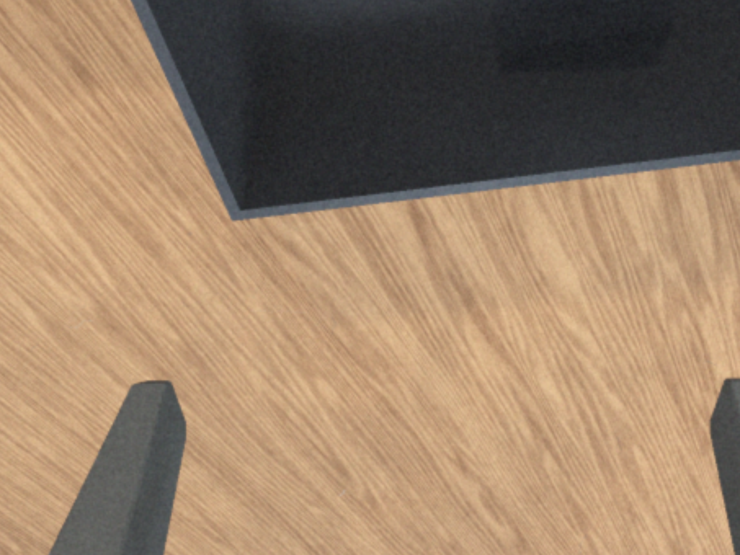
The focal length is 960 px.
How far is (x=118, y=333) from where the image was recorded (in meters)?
0.427

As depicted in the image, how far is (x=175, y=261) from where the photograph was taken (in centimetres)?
39.0

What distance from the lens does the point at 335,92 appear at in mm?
304

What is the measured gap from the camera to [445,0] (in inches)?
11.34

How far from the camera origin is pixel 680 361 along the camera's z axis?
1.384 feet

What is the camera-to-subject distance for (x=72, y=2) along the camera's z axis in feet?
0.995

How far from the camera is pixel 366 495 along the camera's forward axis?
52.2 centimetres
